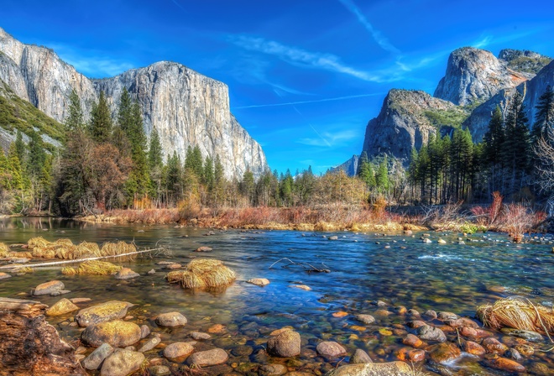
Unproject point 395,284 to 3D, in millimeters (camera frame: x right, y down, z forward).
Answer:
(3380, 2735, 8922)

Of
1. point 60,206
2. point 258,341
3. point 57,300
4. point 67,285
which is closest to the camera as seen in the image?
point 258,341

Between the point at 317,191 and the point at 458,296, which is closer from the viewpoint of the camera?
the point at 458,296

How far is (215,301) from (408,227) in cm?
2575

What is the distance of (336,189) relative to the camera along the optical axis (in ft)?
199

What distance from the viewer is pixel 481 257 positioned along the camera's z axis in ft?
44.2

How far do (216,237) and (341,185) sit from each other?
4298cm

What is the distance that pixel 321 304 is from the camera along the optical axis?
7.07m

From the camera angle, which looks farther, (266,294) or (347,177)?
(347,177)

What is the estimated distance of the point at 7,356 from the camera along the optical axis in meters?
2.97

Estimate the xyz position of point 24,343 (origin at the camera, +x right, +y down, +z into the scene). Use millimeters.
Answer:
(-2519, 1555, 3131)

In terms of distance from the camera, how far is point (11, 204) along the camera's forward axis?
51625 millimetres

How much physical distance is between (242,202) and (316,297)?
4362cm

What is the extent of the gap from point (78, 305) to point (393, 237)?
19.4 m

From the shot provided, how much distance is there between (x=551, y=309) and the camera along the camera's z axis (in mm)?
6000

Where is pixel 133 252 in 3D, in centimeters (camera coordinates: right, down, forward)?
(-592, 265, 1296)

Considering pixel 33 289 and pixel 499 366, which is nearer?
pixel 499 366

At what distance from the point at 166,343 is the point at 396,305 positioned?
16.0 feet

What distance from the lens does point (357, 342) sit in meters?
5.07

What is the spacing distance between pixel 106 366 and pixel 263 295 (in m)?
4.17

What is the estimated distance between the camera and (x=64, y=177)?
1884 inches

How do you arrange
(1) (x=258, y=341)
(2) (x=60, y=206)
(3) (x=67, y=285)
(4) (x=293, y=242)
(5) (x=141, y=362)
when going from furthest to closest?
(2) (x=60, y=206), (4) (x=293, y=242), (3) (x=67, y=285), (1) (x=258, y=341), (5) (x=141, y=362)

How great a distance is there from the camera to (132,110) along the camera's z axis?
64562mm
